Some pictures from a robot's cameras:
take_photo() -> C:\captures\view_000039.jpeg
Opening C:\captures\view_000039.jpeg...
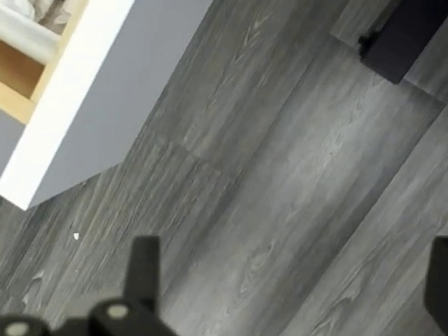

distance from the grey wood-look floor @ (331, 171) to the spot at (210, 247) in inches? 11 inches.
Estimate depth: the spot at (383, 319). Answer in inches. 45 inches.
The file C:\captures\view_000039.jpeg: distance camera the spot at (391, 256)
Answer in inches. 44 inches.
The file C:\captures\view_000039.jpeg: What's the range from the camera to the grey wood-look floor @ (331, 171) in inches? 43 inches.
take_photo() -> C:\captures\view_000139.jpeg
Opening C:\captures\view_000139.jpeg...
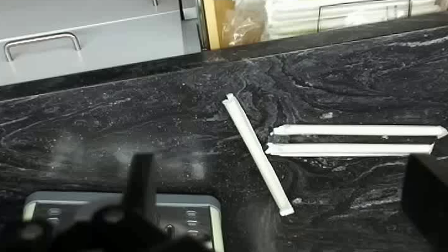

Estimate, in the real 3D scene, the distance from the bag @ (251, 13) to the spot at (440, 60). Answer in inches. 10 inches.
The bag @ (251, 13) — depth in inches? 25 inches.
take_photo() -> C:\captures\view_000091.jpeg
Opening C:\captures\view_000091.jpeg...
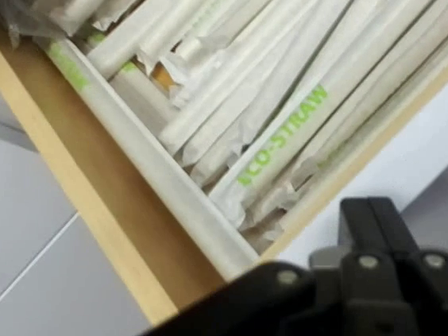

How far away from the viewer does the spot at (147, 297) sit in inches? 8 inches.
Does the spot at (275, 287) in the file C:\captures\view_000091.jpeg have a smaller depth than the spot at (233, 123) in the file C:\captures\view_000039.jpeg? Yes.
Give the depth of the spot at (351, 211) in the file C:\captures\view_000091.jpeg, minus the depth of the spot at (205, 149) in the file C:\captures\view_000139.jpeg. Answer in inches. -19 inches.
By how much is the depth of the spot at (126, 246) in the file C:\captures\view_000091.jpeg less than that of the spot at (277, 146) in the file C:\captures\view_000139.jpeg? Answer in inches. 16 inches.
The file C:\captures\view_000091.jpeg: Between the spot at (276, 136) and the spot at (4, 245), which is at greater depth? The spot at (4, 245).
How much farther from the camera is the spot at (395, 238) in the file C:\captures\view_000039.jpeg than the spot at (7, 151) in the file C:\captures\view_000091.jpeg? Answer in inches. 29 inches.
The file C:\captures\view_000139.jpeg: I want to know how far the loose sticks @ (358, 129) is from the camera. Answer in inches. 25 inches.
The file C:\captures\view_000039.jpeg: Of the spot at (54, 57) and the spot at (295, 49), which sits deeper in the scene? The spot at (295, 49).
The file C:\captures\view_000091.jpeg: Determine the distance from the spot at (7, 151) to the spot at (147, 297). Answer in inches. 8 inches.
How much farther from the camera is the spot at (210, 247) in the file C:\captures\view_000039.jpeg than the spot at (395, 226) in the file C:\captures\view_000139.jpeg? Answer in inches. 15 inches.
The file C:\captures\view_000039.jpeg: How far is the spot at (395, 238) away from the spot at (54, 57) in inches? 36 inches.
